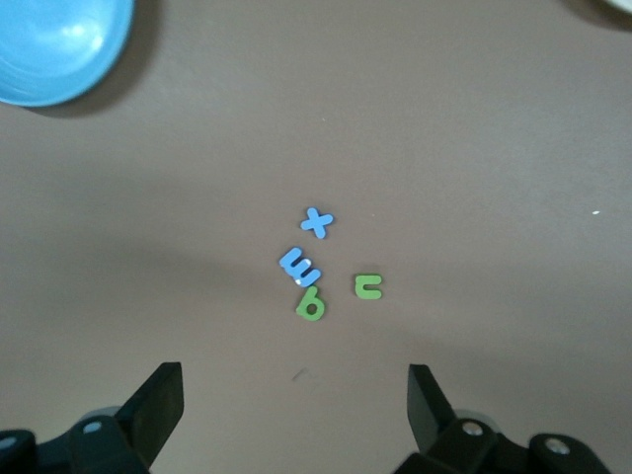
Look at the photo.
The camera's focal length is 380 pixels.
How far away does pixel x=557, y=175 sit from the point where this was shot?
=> About 0.341 meters.
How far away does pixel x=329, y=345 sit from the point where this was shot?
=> About 0.383 meters.
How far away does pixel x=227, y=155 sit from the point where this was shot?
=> About 0.356 meters.
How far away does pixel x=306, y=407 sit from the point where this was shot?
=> About 0.396 meters.
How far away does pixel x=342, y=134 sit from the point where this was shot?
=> About 0.347 meters.
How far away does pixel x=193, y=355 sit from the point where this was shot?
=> About 0.394 meters.
